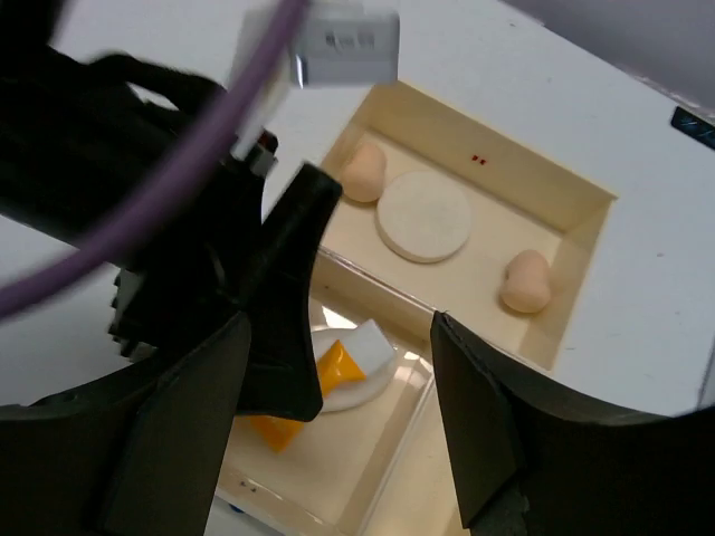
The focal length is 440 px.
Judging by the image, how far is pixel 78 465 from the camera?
0.060 metres

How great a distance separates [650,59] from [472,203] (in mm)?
309

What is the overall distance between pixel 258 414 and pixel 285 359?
30 millimetres

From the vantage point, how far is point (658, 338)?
15.79 inches

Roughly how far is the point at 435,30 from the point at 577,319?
342mm

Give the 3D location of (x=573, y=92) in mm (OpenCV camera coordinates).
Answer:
(238, -201, 478)

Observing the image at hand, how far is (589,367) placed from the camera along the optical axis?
384mm

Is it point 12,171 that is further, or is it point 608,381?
point 608,381

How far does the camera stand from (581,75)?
487mm

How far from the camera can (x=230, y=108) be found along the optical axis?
93 mm

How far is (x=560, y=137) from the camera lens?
17.98 inches

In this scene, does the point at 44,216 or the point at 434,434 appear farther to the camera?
the point at 434,434

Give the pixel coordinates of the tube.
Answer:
(326, 377)

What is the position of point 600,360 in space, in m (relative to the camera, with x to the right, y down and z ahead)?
(0.217, 0.076, 0.388)

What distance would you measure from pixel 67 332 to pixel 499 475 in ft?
1.194

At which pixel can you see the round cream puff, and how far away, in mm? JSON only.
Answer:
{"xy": [363, 173], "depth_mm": 374}

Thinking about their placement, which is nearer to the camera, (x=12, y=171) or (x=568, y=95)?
(x=12, y=171)

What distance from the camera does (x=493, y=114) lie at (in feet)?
1.493

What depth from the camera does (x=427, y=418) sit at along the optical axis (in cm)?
35.2
